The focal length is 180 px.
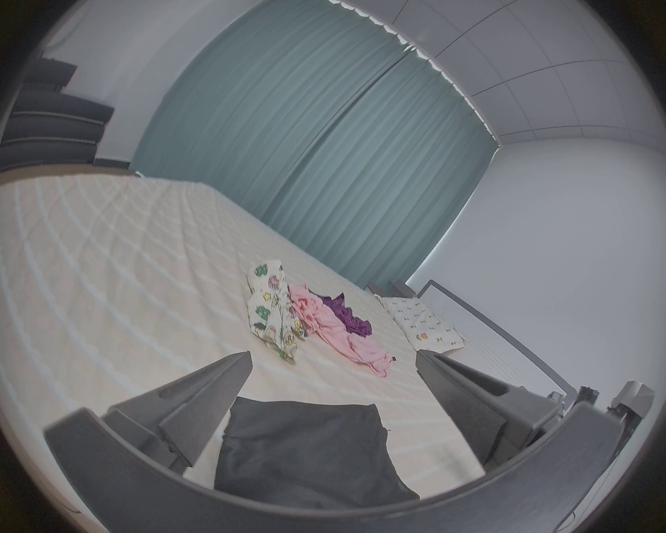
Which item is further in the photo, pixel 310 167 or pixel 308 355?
pixel 310 167

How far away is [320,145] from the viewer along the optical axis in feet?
4.539

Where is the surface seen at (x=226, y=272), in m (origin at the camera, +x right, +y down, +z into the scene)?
(-0.299, 0.015, 0.466)

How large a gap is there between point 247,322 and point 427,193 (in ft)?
6.363

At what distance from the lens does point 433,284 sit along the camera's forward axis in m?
1.560

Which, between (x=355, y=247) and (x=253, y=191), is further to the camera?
(x=355, y=247)

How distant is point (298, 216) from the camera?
1570 millimetres

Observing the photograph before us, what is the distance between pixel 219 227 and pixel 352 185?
1.232 m

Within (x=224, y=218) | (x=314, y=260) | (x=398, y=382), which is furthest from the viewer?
(x=314, y=260)

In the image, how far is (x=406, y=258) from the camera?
1.872m

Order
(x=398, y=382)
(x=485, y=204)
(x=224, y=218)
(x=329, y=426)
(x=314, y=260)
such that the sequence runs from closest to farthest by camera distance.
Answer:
(x=329, y=426)
(x=398, y=382)
(x=224, y=218)
(x=314, y=260)
(x=485, y=204)

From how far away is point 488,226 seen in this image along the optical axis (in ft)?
4.338

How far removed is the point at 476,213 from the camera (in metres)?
1.524

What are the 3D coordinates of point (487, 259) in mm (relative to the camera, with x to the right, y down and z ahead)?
(1278, -62, 1191)

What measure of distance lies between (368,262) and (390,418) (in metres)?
1.539

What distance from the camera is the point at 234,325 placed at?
336 mm

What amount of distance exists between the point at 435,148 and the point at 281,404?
87.94 inches

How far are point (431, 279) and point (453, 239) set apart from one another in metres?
0.500

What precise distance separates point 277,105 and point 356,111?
0.703 metres

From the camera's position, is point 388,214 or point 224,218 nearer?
point 224,218

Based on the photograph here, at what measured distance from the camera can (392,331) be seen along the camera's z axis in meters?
1.012

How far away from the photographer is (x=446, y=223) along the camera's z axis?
70.23 inches

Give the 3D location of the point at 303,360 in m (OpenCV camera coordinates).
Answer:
(-0.067, 0.219, 0.390)
